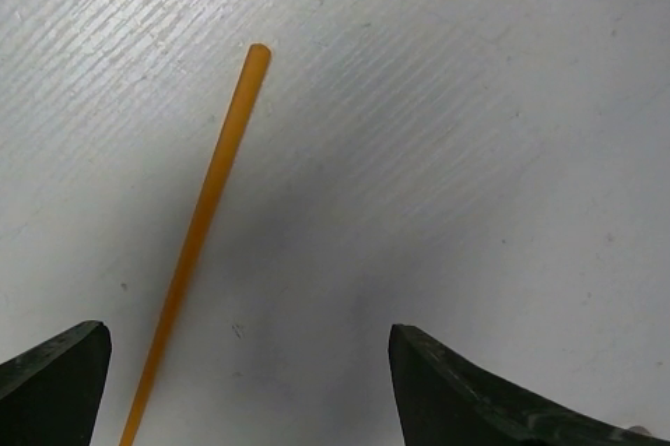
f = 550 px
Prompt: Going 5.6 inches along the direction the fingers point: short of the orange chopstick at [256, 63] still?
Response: No.

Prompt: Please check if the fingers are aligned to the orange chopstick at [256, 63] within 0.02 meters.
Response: No.

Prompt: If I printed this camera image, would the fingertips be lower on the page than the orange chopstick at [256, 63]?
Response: Yes.

